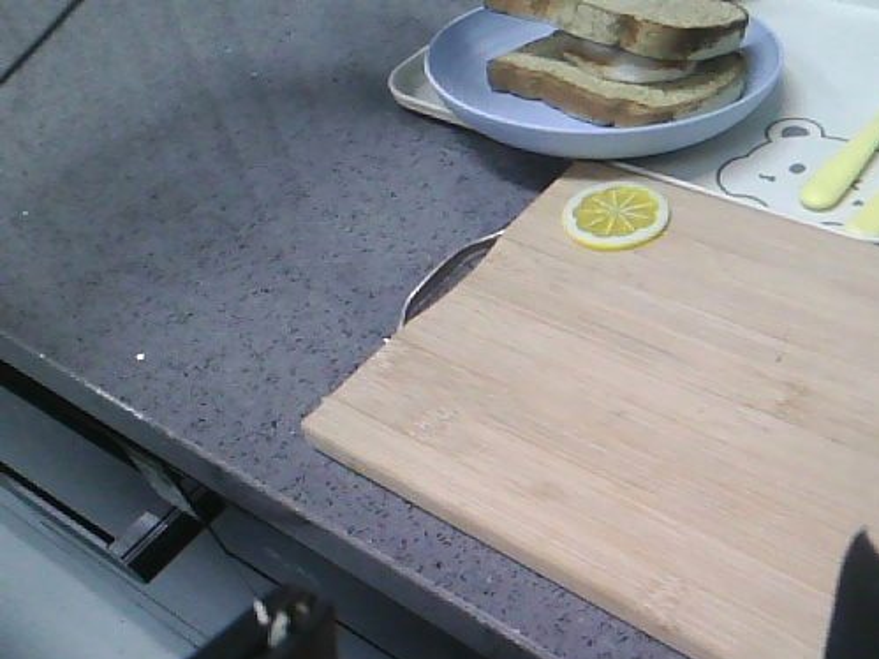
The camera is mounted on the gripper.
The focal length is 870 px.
Because of the lemon slice located at (612, 215), which side of the frame is the safe lane, left or right?
1. right
2. left
2
Between the lemon slice located at (612, 215) and the image centre, which has the larger pixel x-coordinate, the centre or the object?
1. the centre
2. the object
2
